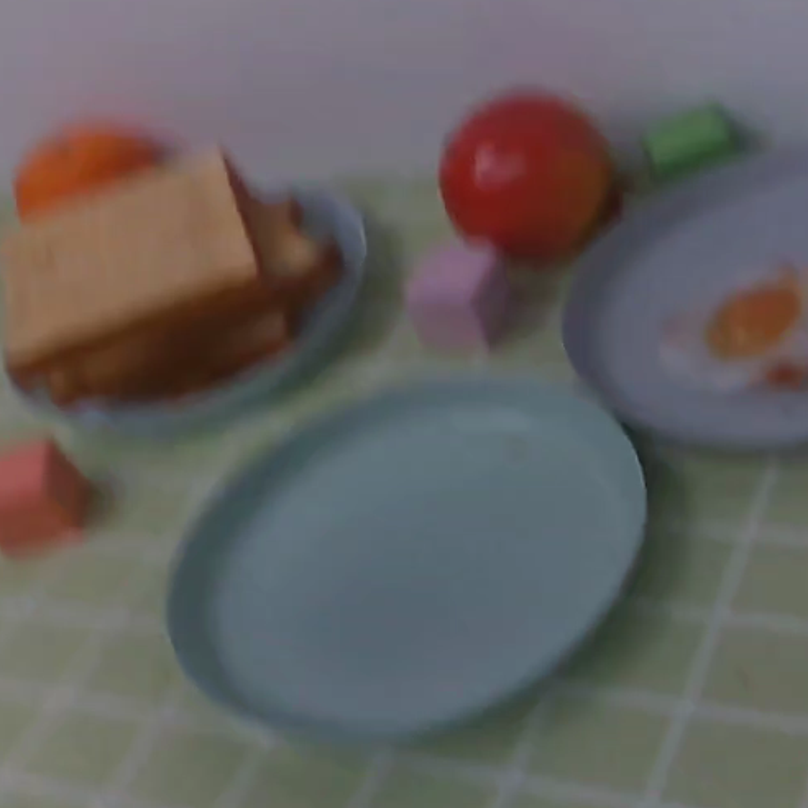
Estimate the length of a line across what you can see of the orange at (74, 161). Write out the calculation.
Real span ~ 7.1 cm
Edge pixels: (14, 187), (140, 135)
Apparent span = sqrt((140 - 14)**2 + (187 - 135)**2) = 136 px
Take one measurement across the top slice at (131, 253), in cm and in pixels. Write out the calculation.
Real span ~ 11.4 cm
Edge pixels: (5, 299), (245, 213)
Apparent span = sqrt((245 - 5)**2 + (299 - 213)**2) = 255 px
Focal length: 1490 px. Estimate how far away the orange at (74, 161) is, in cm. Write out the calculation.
Depth = focal length * real span / apparent span = 1490 * 7.1 / 136 = 77.8 cm
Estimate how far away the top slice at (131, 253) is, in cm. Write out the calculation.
Depth = focal length * real span / apparent span = 1490 * 11.4 / 255 = 66.6 cm
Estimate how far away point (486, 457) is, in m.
0.592
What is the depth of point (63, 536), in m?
0.634
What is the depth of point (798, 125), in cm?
66.5
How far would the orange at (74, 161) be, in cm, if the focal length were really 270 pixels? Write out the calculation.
Depth = focal length * real span / apparent span = 270 * 7.1 / 136 = 14.1 cm
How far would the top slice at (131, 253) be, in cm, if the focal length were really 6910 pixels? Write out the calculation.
Depth = focal length * real span / apparent span = 6910 * 11.4 / 255 = 308.9 cm
